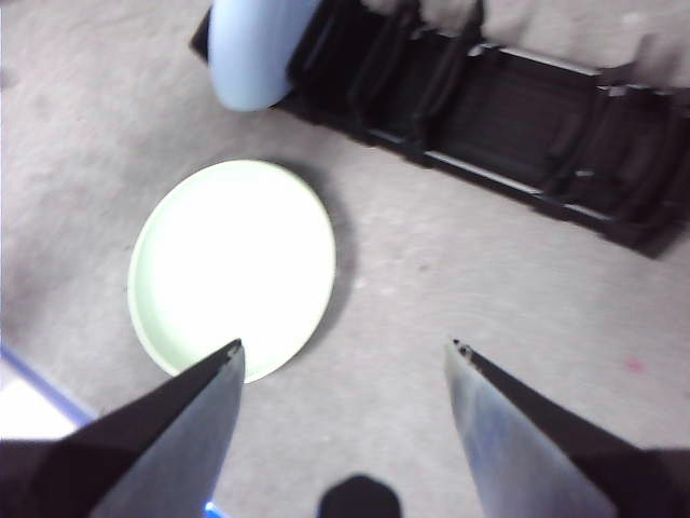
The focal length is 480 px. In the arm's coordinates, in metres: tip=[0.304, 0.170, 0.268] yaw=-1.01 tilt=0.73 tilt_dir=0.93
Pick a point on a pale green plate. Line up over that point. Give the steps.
Pale green plate: at (233, 256)
Spot straight below the gripper: (451, 387)
Offset right in the picture ~ -0.193 m
Offset up in the picture ~ 0.116 m
Picture right, in the arm's axes = (cos(yaw), sin(yaw)) = (cos(-1.01), sin(-1.01)) = (0.532, -0.847)
Picture up, in the arm's axes = (-sin(yaw), cos(yaw)) = (0.847, 0.532)
Move = offset right * picture right + offset up * picture up = -0.193 * (0.532, -0.847) + 0.116 * (0.847, 0.532) = (-0.004, 0.225) m
Goal = tip + move = (0.304, 0.170) + (-0.004, 0.225) = (0.300, 0.395) m
Length of the move = sqrt((-0.004)**2 + 0.225**2) = 0.225 m
Lined up before moving (within 0.02 m)? 0.225 >= 0.02, so no
